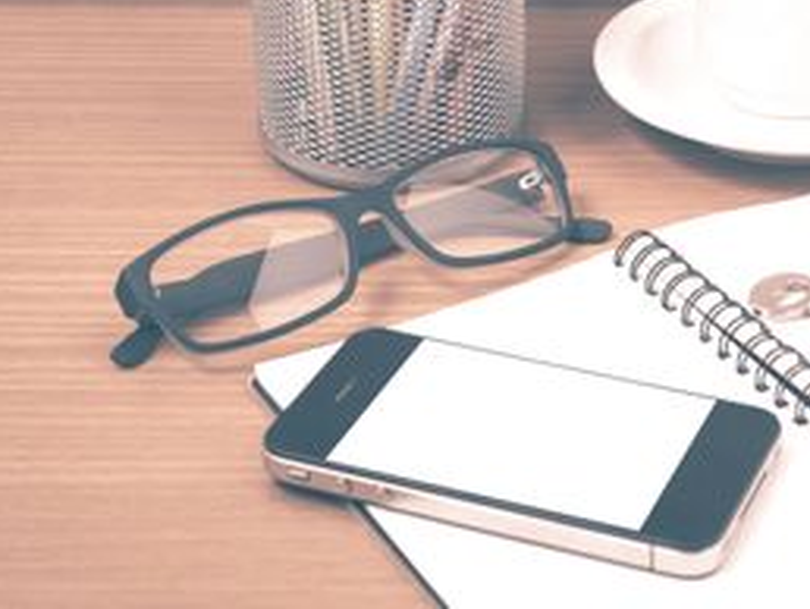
[request] Need to know how long the smartphone @ (x=529, y=453) is before moving on. Reply in plain English.
[reply] I'd put the smartphone @ (x=529, y=453) at 12.3 centimetres.
[request] please estimate depth for the smartphone @ (x=529, y=453)
Reply in plain English.
[reply] Maybe 71.2 centimetres.
[request] From where this photo was taken, how far away is the white saucer @ (x=711, y=120)? Reply in plain English.
[reply] It's 86.7 centimetres away.
